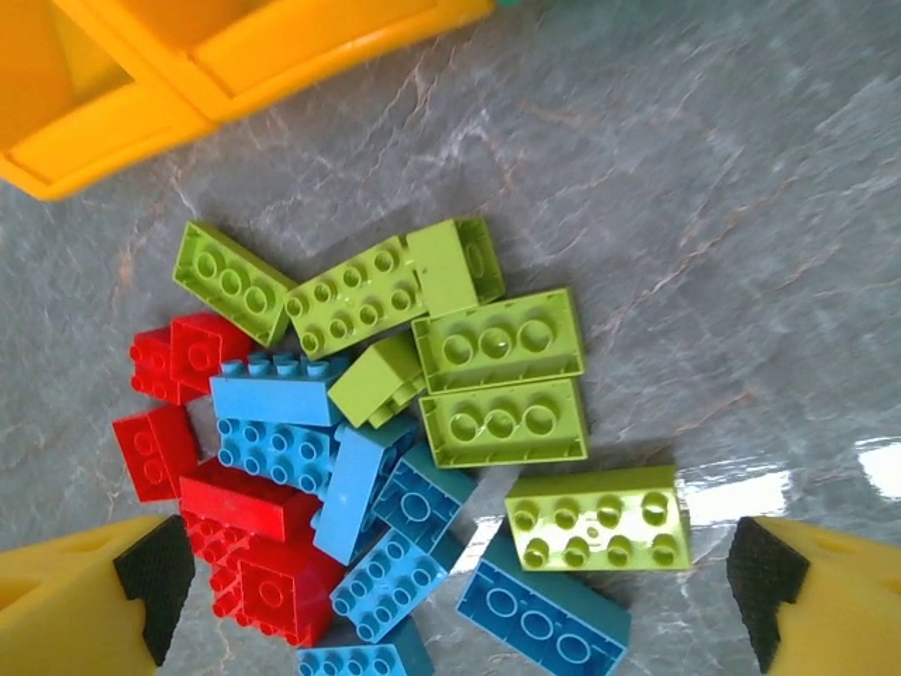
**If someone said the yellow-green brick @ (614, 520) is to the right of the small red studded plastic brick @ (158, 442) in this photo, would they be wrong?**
no

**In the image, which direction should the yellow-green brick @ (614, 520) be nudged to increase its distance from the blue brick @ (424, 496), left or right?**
right

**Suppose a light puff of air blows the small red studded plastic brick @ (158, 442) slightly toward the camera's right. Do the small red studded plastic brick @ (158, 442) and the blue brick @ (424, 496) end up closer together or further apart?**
closer together

